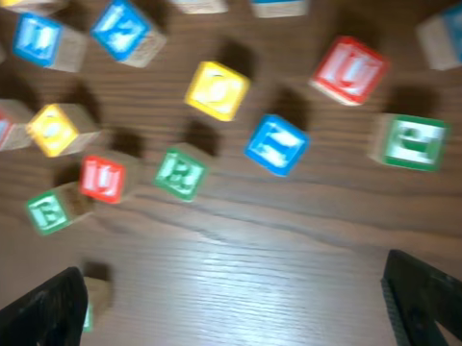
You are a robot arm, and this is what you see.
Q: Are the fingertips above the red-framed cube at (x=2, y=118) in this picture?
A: no
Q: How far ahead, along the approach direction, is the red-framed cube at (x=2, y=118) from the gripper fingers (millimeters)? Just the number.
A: 155
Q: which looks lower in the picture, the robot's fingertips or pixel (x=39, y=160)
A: the robot's fingertips
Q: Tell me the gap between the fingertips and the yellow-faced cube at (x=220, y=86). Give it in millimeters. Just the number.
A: 135
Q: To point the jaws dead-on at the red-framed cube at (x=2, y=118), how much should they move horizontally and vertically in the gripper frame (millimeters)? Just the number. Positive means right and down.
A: [-168, -11]
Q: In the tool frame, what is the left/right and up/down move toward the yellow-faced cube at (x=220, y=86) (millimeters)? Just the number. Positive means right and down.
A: [-3, -38]
